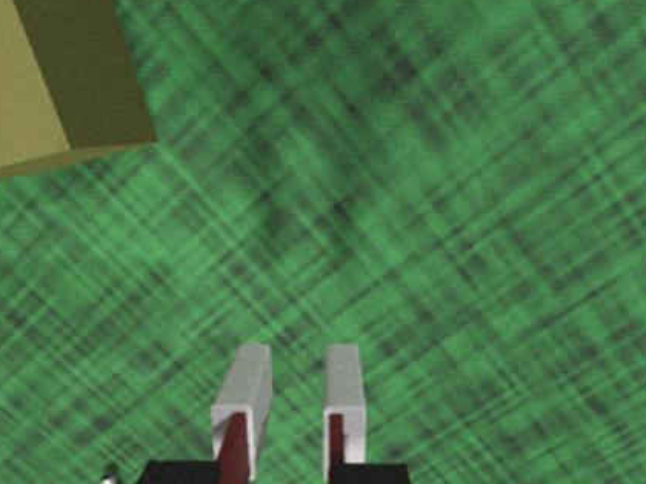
Estimate depth: pixel x=549, y=434. Tell me briefly.
=> Somewhere near 18.6 cm.
Based on this photo, what's the distance between pixel x=68, y=457 and pixel x=489, y=125? Tell me briefly.
=> Looks like 24.1 cm.
Compute the depth of pixel x=422, y=341 in camera coordinates. Tell me briefly.
=> Estimated at 17.8 cm.
Tell me the distance from the camera to pixel x=262, y=155. Tell me briefly.
=> 16.3 cm from the camera.
I need the actual distance from pixel x=422, y=341 to pixel x=17, y=203, not the on-screen one. Tell me briefly.
=> Close to 17.4 cm.
